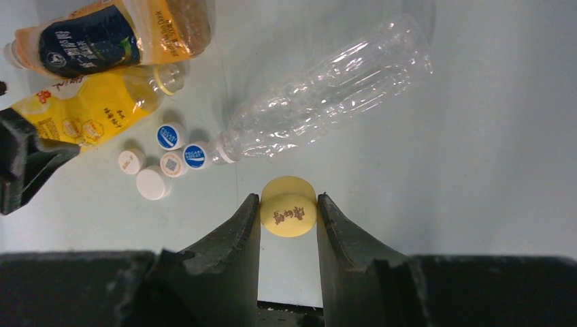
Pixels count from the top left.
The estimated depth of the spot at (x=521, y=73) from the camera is 25.2 centimeters.
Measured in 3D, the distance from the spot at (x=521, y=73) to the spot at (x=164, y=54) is 32.1 centimeters.
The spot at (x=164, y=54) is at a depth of 27.4 centimeters.
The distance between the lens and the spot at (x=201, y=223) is 35.1 centimeters.
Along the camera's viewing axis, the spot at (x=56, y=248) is 41.0 centimeters out.
